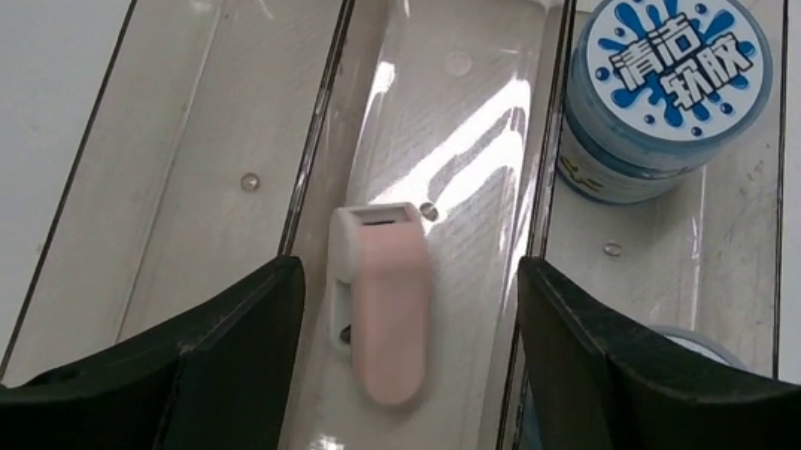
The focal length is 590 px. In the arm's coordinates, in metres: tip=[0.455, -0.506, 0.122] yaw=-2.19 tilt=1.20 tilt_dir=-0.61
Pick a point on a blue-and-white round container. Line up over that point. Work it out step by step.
Blue-and-white round container: at (671, 67)
Spot straight below the gripper: (417, 302)
Error right in the image ≈ 0.084 m
Error up in the image ≈ 0.070 m
Image right, in the arm's axes = (cos(yaw), sin(yaw)) = (cos(-2.19), sin(-2.19)) = (-0.580, -0.814)
Image up, in the arm's axes = (-sin(yaw), cos(yaw)) = (0.814, -0.580)
Move = error right * image right + error up * image up = 0.084 * (-0.580, -0.814) + 0.070 * (0.814, -0.580) = (0.008, -0.109) m
Goal = tip + move = (0.455, -0.506) + (0.008, -0.109) = (0.463, -0.615) m
Length of the move = sqrt(0.008^2 + (-0.109)^2) = 0.109 m
Lined up before moving (within 0.02 m)? 0.109 >= 0.02, so no
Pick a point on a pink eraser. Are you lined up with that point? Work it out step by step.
Pink eraser: at (379, 255)
Spot straight below the gripper: (417, 302)
Error right in the image ≈ -0.014 m
Error up in the image ≈ 0.016 m
Image right, in the arm's axes = (cos(yaw), sin(yaw)) = (cos(-2.19), sin(-2.19)) = (-0.580, -0.814)
Image up, in the arm's axes = (-sin(yaw), cos(yaw)) = (0.814, -0.580)
Move = error right * image right + error up * image up = -0.014 * (-0.580, -0.814) + 0.016 * (0.814, -0.580) = (0.021, 0.002) m
Goal = tip + move = (0.455, -0.506) + (0.021, 0.002) = (0.476, -0.504) m
Length of the move = sqrt(0.021^2 + 0.002^2) = 0.021 m
Lined up (within 0.02 m)? 0.021 >= 0.02, so no
